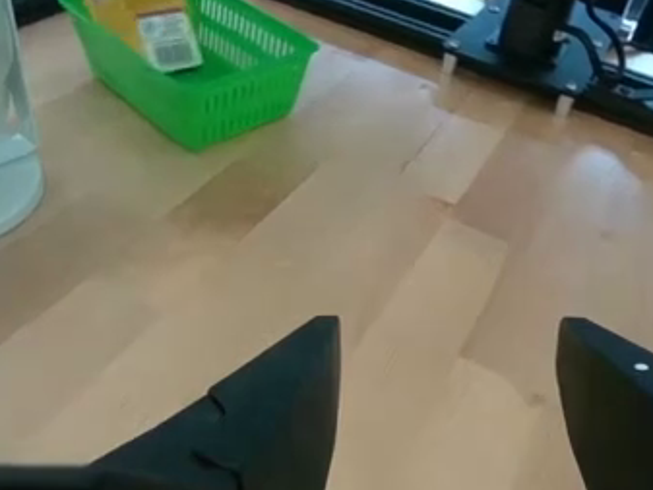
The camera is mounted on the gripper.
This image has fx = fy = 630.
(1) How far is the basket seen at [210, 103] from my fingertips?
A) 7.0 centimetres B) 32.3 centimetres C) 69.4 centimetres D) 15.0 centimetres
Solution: B)
